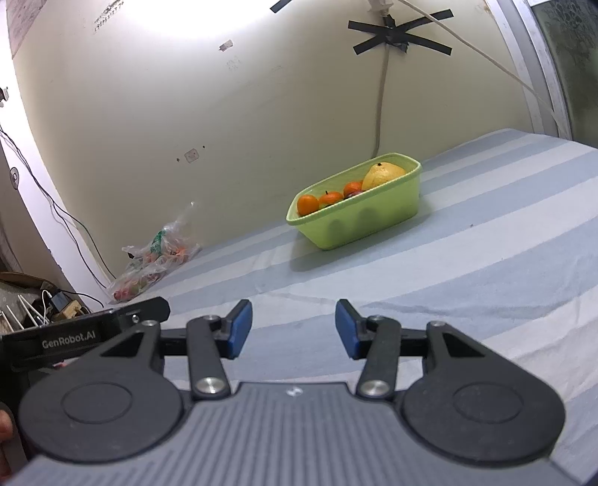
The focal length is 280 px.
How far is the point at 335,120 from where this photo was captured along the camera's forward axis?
1.627 ft

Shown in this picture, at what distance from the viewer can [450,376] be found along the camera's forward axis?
5.4 cm

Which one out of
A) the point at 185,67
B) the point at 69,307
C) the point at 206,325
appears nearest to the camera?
the point at 206,325

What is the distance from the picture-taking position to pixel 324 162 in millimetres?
539

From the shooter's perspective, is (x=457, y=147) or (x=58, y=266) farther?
(x=58, y=266)

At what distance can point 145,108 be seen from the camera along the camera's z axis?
1.760 feet

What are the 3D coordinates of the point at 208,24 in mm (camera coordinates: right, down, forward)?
(-181, -458, 431)

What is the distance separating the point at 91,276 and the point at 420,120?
3.398ft

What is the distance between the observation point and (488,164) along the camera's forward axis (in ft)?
1.03

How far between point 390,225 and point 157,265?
534 millimetres

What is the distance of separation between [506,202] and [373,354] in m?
0.26

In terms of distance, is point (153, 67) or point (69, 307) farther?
point (69, 307)

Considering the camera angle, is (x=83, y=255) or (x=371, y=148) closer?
(x=371, y=148)

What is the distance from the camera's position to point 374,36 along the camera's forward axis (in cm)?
40.1

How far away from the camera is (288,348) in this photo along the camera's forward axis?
210mm

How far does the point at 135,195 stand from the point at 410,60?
2.362ft

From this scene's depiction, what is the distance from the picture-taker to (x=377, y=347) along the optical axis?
74 millimetres

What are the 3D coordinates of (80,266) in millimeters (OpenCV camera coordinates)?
(-710, 83, 721)

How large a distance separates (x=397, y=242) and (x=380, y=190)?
56mm

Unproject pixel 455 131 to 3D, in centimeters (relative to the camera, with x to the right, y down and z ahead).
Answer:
(32.2, -21.9, 45.5)

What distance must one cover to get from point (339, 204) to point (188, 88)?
0.46 metres

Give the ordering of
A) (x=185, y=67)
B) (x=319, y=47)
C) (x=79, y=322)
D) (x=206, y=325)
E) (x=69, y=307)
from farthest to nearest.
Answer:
(x=69, y=307) → (x=185, y=67) → (x=319, y=47) → (x=79, y=322) → (x=206, y=325)

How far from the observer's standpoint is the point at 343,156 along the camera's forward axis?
20.69 inches
